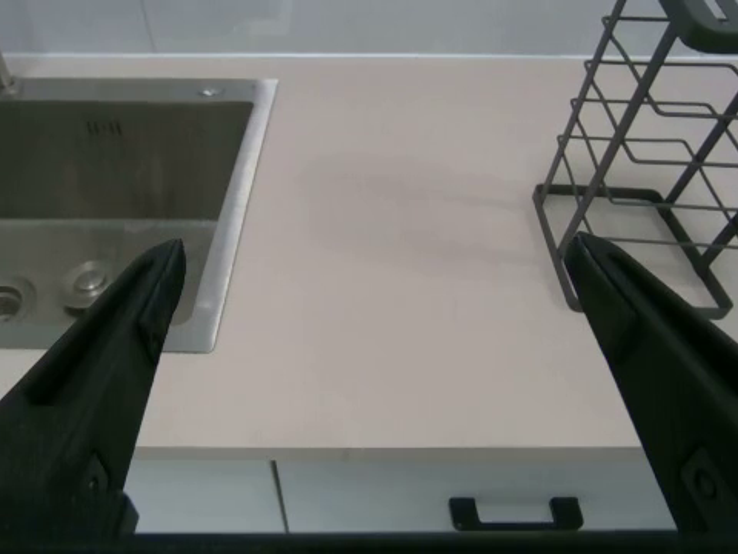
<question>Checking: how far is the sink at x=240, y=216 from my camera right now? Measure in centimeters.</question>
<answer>It's roughly 44.3 cm from the lens.</answer>
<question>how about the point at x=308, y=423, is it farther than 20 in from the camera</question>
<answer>no</answer>
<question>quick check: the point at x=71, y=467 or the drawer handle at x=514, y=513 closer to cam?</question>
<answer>The point at x=71, y=467 is in front.</answer>
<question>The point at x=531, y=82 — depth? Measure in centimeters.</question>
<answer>67.4 cm from the camera.</answer>
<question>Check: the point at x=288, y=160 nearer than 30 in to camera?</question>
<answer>yes</answer>
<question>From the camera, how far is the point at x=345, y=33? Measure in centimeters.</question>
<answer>That's 69.5 cm.</answer>
